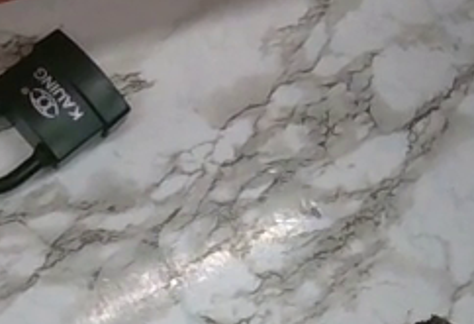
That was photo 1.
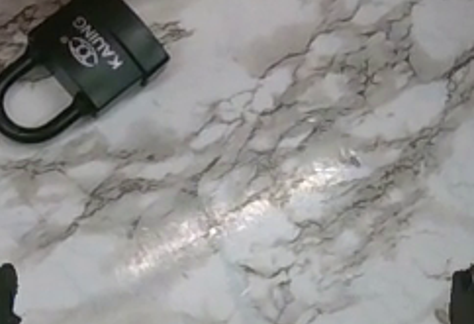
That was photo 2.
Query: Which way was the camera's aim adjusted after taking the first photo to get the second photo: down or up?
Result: Down
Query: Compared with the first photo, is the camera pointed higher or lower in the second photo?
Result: Lower
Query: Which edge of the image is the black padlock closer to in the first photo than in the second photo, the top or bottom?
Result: Bottom
